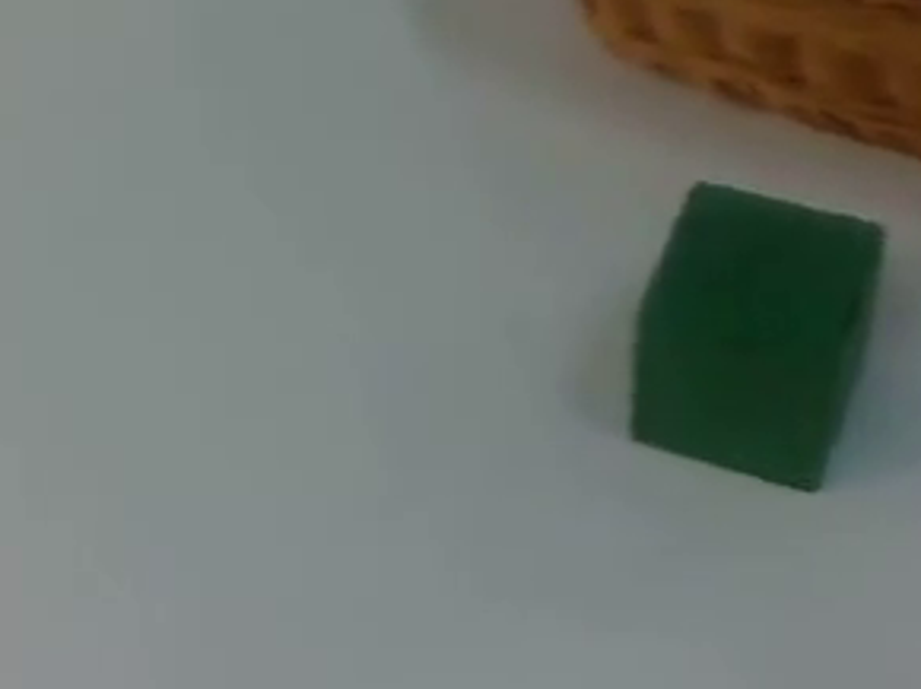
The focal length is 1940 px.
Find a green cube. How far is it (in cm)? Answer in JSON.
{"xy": [760, 331], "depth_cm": 45.2}
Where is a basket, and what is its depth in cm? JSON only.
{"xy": [897, 93], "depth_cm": 52.5}
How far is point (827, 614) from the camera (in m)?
0.459
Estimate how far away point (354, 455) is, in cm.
49.9
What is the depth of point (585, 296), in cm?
52.8
